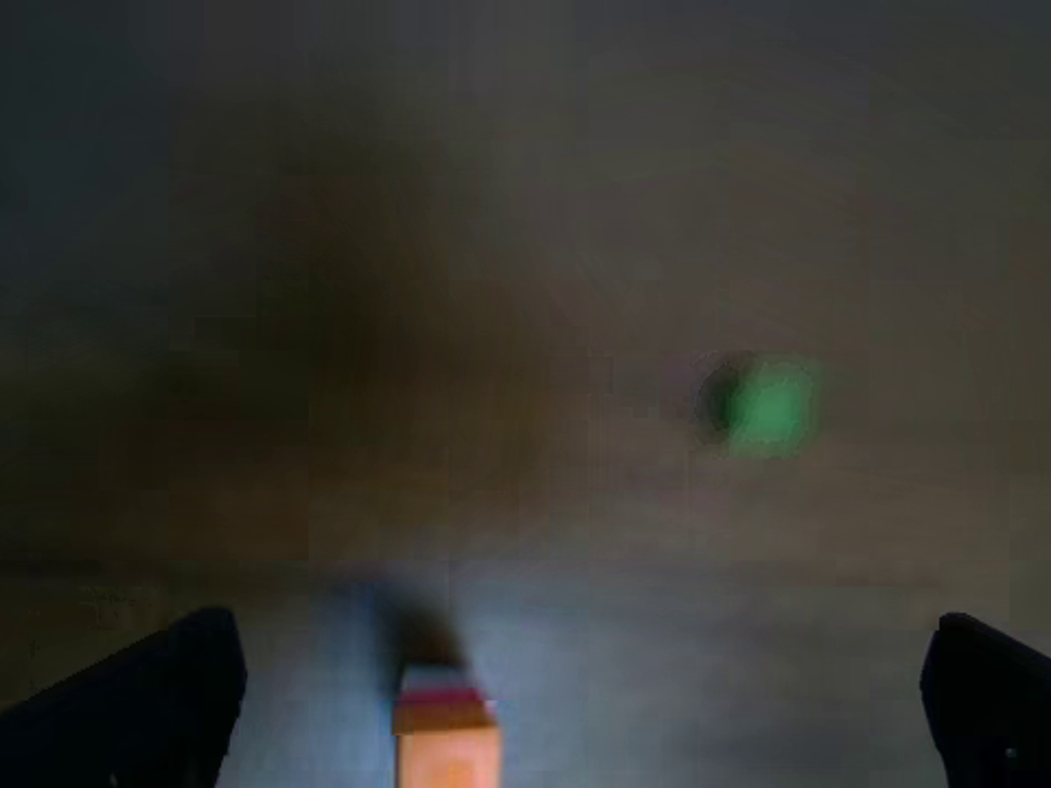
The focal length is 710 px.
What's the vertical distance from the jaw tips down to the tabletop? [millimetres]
166 mm
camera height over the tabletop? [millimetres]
263 mm
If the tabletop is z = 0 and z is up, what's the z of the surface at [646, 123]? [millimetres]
0 mm
